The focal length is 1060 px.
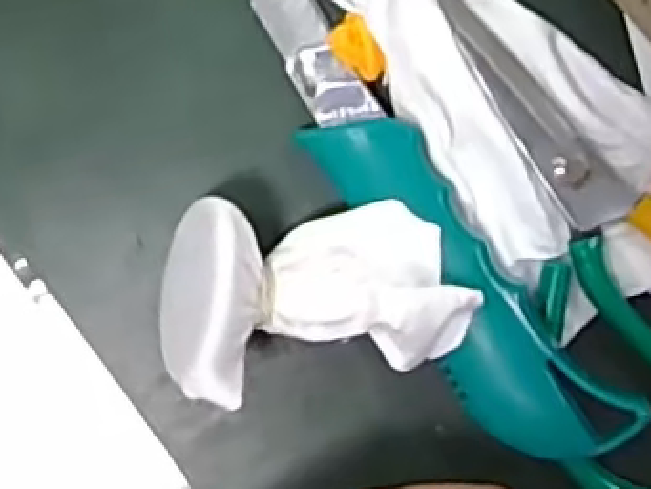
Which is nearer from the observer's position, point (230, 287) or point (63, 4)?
point (230, 287)

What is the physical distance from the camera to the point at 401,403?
34.5cm

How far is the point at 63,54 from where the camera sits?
0.34m

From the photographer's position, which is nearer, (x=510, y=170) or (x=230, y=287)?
(x=230, y=287)

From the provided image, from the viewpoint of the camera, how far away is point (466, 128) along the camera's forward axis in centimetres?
32.2

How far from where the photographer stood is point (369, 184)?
1.062 feet

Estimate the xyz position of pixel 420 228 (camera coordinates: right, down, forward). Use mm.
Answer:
(28, -5, 312)

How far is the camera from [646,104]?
325 millimetres

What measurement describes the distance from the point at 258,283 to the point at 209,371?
0.03 meters

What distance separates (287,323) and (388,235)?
40 mm

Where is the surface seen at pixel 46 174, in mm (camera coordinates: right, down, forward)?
(-86, -22, 340)

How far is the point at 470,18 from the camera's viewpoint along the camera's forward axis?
31.9 centimetres

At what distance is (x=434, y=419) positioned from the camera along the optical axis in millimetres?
344

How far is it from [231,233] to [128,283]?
0.06m

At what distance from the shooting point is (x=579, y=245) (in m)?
0.33

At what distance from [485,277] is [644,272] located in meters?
0.06

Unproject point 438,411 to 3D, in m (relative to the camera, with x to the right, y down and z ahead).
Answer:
(0.037, 0.054, 0.343)

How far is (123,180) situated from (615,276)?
159 mm

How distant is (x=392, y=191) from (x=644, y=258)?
3.28 inches

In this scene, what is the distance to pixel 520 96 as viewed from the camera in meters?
0.32

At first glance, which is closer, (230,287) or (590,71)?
(230,287)
